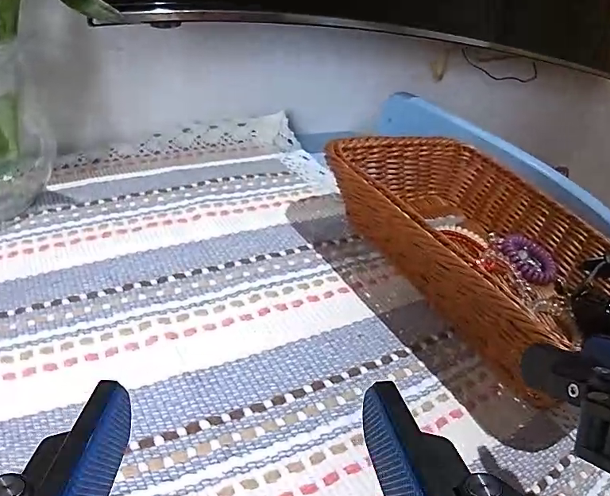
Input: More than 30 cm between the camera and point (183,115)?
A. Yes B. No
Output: A.
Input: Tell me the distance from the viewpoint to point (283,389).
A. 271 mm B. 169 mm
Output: A.
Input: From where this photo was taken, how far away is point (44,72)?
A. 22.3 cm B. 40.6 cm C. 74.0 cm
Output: B.
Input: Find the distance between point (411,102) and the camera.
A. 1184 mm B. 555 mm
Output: B.
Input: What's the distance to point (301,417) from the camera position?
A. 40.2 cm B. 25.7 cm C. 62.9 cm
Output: B.
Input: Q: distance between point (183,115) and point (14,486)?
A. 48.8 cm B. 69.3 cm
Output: A.
